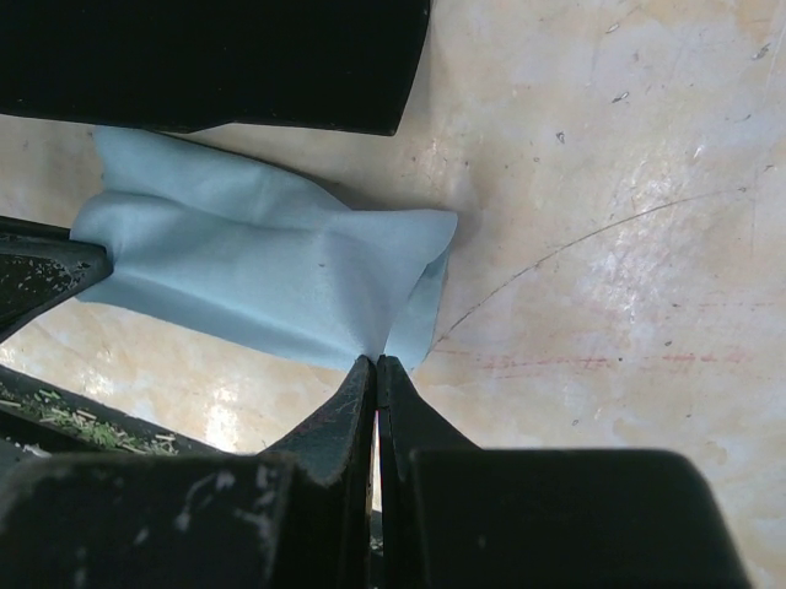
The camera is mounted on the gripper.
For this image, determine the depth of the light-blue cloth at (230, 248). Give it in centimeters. 15.9 centimeters.
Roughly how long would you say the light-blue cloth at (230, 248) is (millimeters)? 127 millimeters.
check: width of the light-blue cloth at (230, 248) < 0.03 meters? No.
